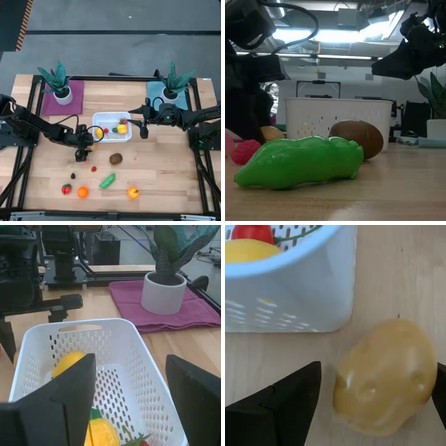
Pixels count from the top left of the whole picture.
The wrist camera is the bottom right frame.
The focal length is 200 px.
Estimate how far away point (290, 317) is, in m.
0.079
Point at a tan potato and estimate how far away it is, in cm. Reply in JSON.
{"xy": [384, 375], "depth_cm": 8.3}
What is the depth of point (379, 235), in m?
0.133
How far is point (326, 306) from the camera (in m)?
0.077
